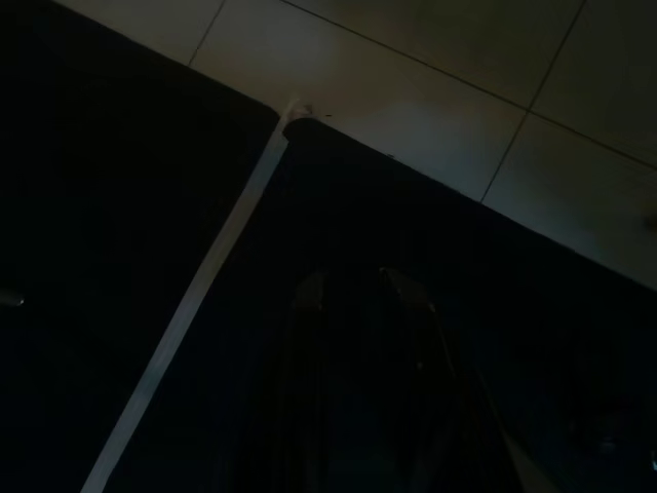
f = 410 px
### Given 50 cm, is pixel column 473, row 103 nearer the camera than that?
no

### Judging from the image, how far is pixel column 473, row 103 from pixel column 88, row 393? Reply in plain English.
About 82.5 cm.

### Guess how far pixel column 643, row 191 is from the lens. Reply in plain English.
Maybe 66.9 cm.

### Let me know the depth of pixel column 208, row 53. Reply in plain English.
Somewhere near 73.9 cm.

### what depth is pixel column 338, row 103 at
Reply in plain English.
Roughly 71.3 cm from the viewpoint.

